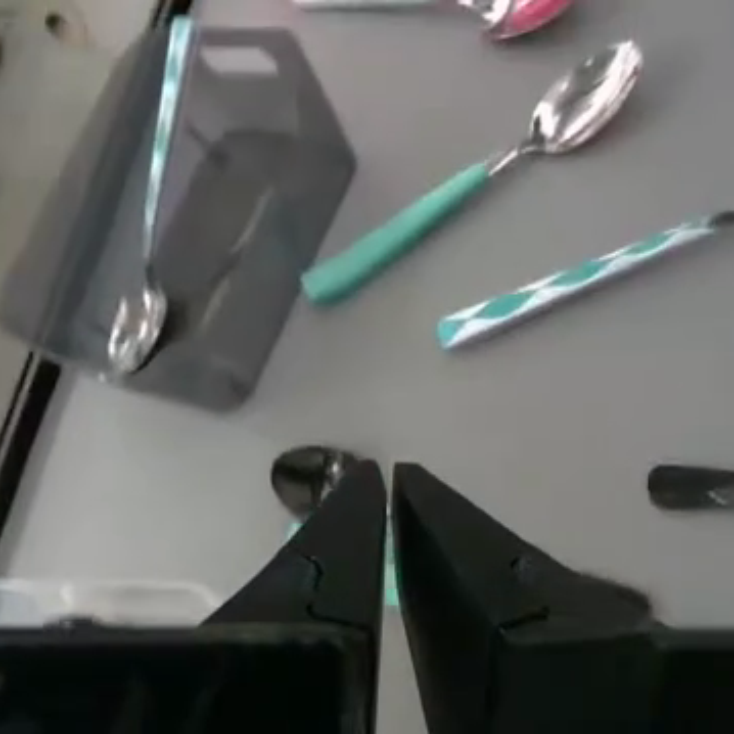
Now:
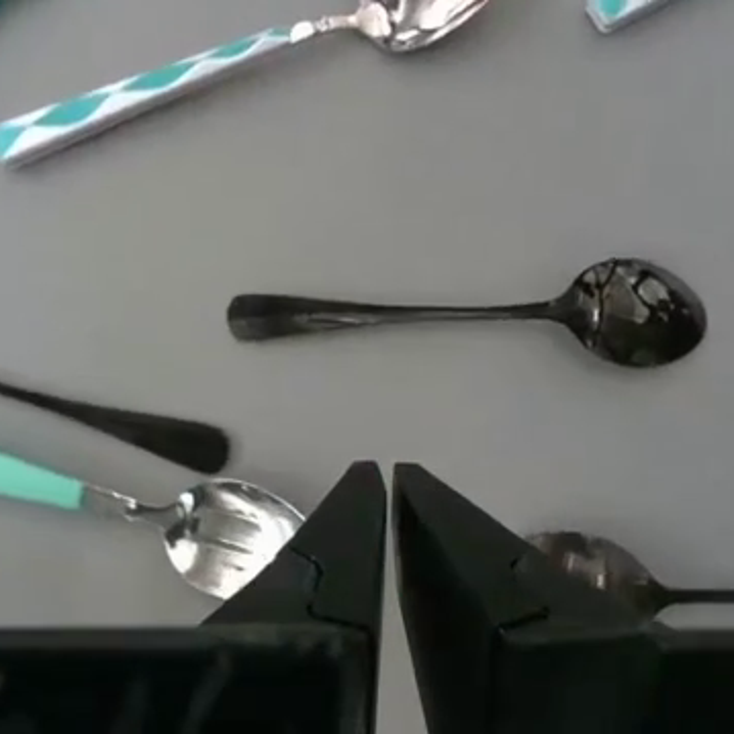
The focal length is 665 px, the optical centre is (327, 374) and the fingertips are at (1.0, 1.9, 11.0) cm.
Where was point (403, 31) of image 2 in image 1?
out of view
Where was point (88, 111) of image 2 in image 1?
[518, 305]
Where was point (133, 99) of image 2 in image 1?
[557, 293]
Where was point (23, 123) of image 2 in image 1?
[464, 317]
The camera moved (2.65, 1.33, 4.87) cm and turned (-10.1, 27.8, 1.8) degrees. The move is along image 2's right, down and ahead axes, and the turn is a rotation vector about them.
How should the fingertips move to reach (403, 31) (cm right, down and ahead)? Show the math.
Same point in image 1: out of view, so can't triangulate
Depth ≈ 24.5 cm
Right of the camera = (x - centre x) * depth / focal length = (403 - 327) * 24.5 / 665 = 2.8 cm
Down from the camera = (y - centre y) * depth / focal length = (31 - 374) * 24.5 / 665 = -12.6 cm
Offset = (right, down, depth) - fingertips = (2.8, -12.6, 24.5) - (1.0, 1.9, 11.0) = (1.8, -14.5, 13.5) cm
Between the fingers? no
